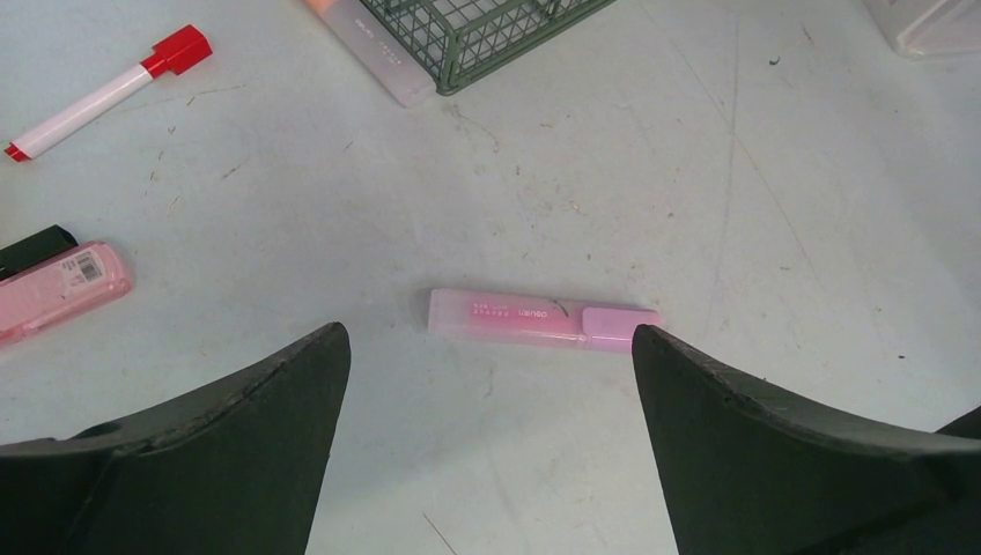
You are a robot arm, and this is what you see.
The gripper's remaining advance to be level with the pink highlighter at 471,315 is 6 cm.
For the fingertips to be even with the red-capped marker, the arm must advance 17 cm.
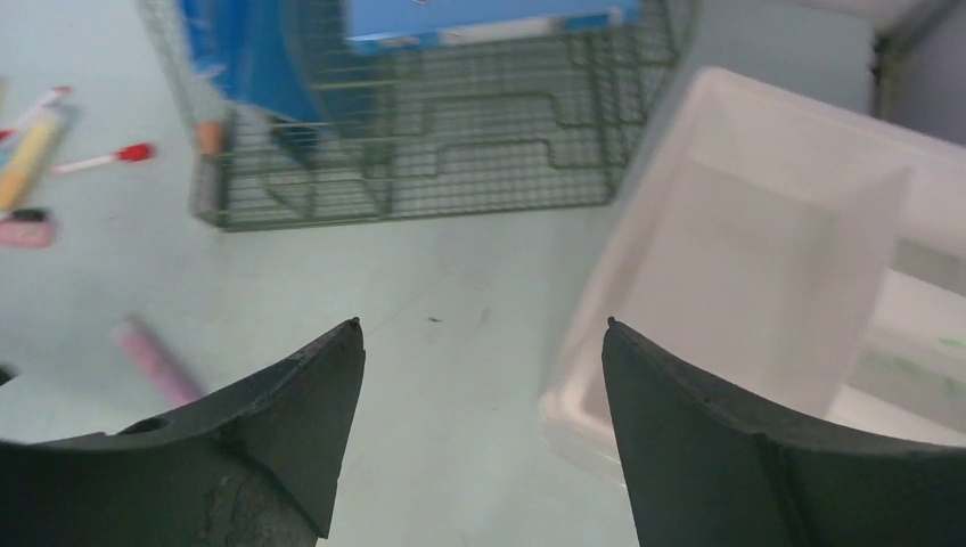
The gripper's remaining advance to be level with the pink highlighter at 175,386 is 12 cm.
